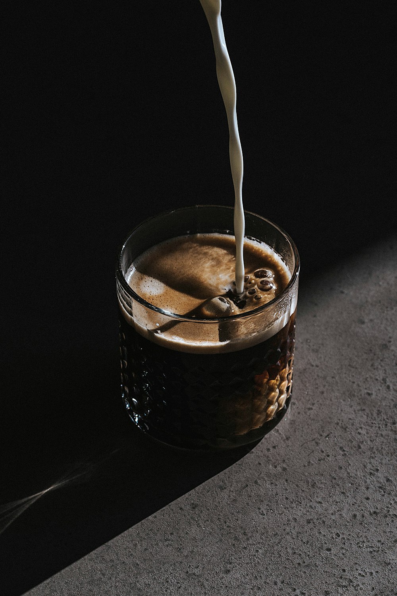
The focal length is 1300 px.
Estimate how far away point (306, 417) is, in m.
0.643
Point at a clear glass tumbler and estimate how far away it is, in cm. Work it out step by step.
Pixel: (189, 353)
Opposite edges: (201, 205), (209, 448)
Span in the image = sqrt((209 - 201)^2 + (448 - 205)^2) = 243 px
Real span ≈ 11.2 cm
Distance from the camera = focal length * real span / span in the image = 1300 * 11.2 / 243 = 59.9 cm
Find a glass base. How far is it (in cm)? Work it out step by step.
Pixel: (213, 442)
Opposite edges: (145, 434), (281, 419)
Span in the image = sqrt((281 - 145)^2 + (434 - 419)^2) = 137 px
Real span ≈ 6.5 cm
Distance from the camera = focal length * real span / span in the image = 1300 * 6.5 / 137 = 61.7 cm
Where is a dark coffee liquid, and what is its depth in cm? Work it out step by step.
Pixel: (206, 389)
Opposite edges: (122, 389), (290, 389)
Span in the image = 290 - 122 = 168 px
Real span ≈ 7.8 cm
Distance from the camera = focal length * real span / span in the image = 1300 * 7.8 / 168 = 60.4 cm
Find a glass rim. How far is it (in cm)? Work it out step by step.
Pixel: (212, 319)
Opposite edges: (116, 269), (298, 274)
Span in the image = sqrt((298 - 116)^2 + (274 - 269)^2) = 182 px
Real span ≈ 8.1 cm
Distance from the camera = focal length * real span / span in the image = 1300 * 8.1 / 182 = 57.9 cm
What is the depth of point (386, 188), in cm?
77.8
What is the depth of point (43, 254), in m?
0.733
